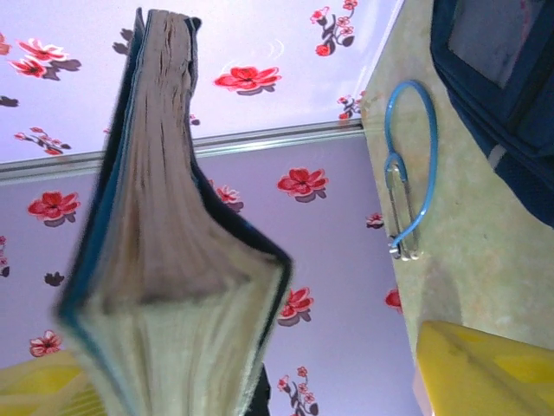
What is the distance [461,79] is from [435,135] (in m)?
0.16

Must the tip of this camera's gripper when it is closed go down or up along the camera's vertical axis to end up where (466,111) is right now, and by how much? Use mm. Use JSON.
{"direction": "up", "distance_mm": 125}

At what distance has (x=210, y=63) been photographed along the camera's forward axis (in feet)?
1.82

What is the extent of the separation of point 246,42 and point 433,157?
1.067 feet

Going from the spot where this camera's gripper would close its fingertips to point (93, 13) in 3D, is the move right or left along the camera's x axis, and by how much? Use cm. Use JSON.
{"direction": "left", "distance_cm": 24.4}

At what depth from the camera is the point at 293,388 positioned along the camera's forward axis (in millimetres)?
685

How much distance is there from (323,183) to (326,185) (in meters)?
0.01

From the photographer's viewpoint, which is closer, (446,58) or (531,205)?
(531,205)

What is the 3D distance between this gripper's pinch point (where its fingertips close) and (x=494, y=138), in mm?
262

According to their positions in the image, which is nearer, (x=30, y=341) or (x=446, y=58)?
(x=446, y=58)

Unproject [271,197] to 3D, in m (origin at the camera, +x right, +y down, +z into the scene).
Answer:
(-0.019, -0.027, 0.787)

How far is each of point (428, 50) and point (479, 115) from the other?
0.20 metres

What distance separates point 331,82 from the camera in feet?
2.12

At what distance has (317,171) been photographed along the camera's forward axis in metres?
0.80

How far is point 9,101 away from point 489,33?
2.302 feet

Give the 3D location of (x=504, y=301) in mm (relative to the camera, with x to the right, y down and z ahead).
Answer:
(236, 97, 350)

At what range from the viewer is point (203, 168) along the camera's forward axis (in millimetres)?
806

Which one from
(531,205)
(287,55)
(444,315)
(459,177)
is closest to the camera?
(531,205)

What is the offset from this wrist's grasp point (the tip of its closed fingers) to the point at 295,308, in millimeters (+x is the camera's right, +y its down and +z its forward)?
(33, 179, 631)

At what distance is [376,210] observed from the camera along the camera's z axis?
0.78 m

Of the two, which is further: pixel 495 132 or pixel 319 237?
pixel 319 237

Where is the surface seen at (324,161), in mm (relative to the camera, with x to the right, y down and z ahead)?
(107, -112, 806)

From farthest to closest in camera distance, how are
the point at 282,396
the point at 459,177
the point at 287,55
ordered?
the point at 282,396 > the point at 287,55 > the point at 459,177

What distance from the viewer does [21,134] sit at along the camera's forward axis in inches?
26.24

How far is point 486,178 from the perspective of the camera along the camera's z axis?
352mm

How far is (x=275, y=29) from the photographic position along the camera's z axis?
0.50m

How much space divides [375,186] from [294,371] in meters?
0.44
